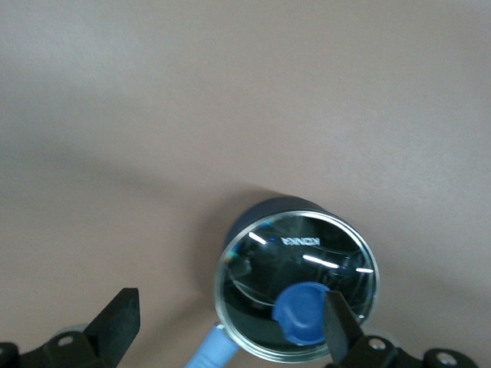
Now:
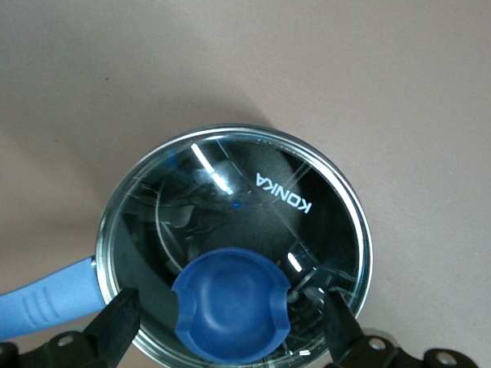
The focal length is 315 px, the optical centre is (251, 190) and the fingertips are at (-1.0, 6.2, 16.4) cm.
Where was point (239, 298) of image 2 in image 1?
[307, 306]
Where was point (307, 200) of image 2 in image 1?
[315, 237]
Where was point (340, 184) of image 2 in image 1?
[326, 217]
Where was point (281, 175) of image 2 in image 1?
[294, 231]
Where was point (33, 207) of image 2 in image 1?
[158, 312]
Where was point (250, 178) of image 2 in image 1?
[279, 242]
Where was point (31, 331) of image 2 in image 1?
out of view
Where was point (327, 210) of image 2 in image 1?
[328, 235]
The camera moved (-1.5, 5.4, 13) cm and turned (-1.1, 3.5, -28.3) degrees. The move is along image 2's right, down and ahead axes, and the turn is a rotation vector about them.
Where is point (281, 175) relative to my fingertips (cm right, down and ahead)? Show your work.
Same point in image 1: (294, 231)
Lens distortion: small
Without the rotation = (294, 231) rotated by (1.1, -3.5, 28.3) degrees = (252, 236)
Shift in y = 236 - 175 = 61 px
Pixels from centre = 236 - 190 = 46 px
Depth = (focal length · move down - pixels from centre · move ahead) / shift = (315 · 5.4 - 46 · 13) / 61 = (1701 - 598) / 61 = 1103 / 61 = 18.1 cm
Right of the camera = (x - centre x) · depth / focal length = (281 - 251) · 18.1 / 315 = 1.7 cm
Down from the camera = (y - centre y) · depth / focal length = (175 - 190) · 18.1 / 315 = -0.9 cm
Offset = (right, down, depth) - fingertips = (1.7, -0.9, 18.1) - (-1.0, 6.2, 16.4) = (2.7, -7.1, 1.7) cm
Between the fingers? no
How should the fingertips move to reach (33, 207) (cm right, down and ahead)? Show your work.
Same point in image 1: (158, 312)
Lens distortion: small
Without the rotation = (158, 312) rotated by (1.1, -3.5, 28.3) degrees = (91, 244)
Shift in x = 91 - 33 = 58 px
Pixels from centre = 91 - 251 = -160 px
Depth = (focal length · move right - pixels from centre · move ahead) / shift = (315 · (-1.5) - (-160) · 13) / 58 = (-472.5 - (-2080)) / 58 = 1607.5 / 58 = 27.7 cm
Right of the camera ≈ -19.4 cm
Down from the camera ≈ 1.5 cm
Offset = (right, down, depth) - fingertips = (-19.4, 1.5, 27.7) - (-1.0, 6.2, 16.4) = (-18.4, -4.7, 11.3) cm
Between the fingers? no
